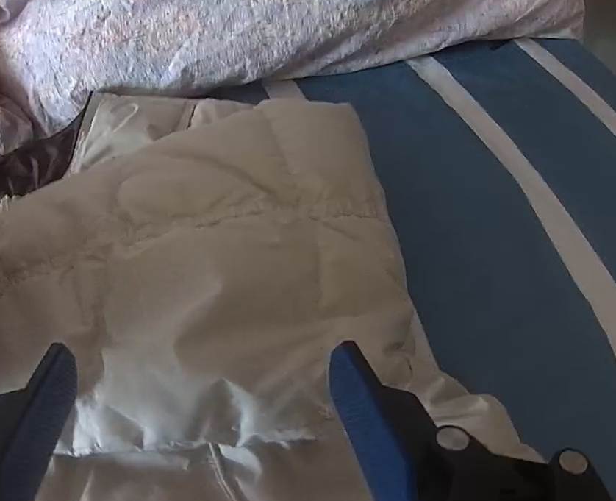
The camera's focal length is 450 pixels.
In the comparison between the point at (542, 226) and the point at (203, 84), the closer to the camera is the point at (542, 226).
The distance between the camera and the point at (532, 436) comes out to 186 mm.
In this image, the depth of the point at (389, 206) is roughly 275 mm.
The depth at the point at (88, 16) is 283 mm.
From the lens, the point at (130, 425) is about 151 mm away.
